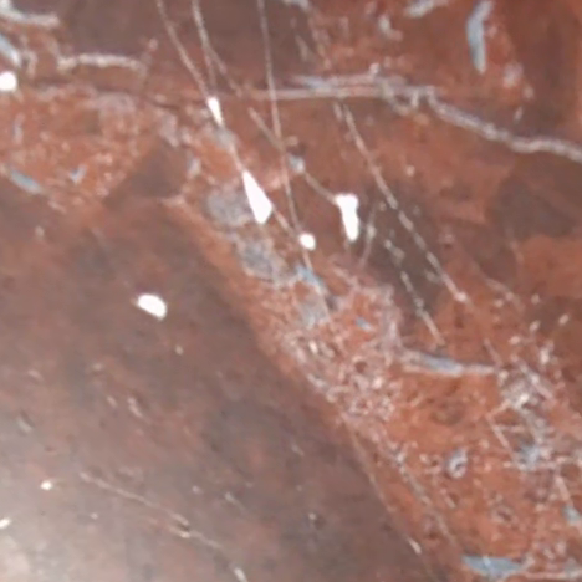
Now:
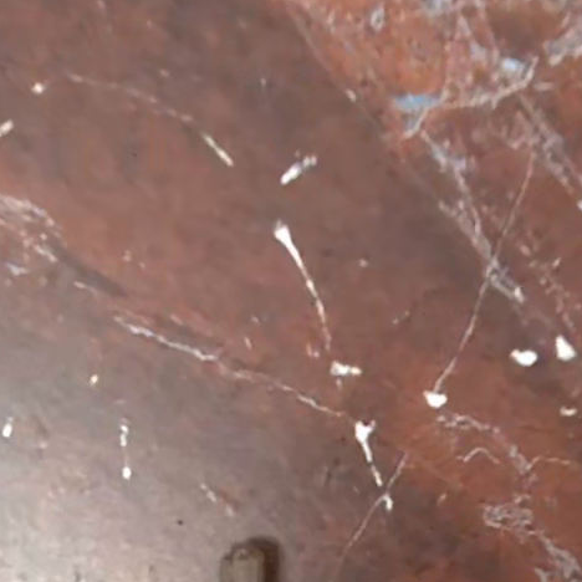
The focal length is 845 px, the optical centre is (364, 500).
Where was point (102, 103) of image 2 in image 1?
[118, 513]
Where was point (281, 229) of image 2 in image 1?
out of view
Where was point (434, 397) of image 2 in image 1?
out of view
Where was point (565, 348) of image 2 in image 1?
out of view
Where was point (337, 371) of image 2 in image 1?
out of view
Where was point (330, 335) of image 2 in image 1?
out of view
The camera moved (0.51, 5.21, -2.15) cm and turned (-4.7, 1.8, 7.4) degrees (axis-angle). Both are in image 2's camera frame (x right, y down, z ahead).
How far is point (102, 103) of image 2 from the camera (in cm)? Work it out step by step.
Match in image 1: (118, 513)
Lens distortion: small, but non-square pixels can throw off triangulation
Depth ≈ 12.5 cm
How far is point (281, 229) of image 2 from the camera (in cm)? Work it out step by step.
Match in image 1: out of view, so can't triangulate
Depth ≈ 12.7 cm
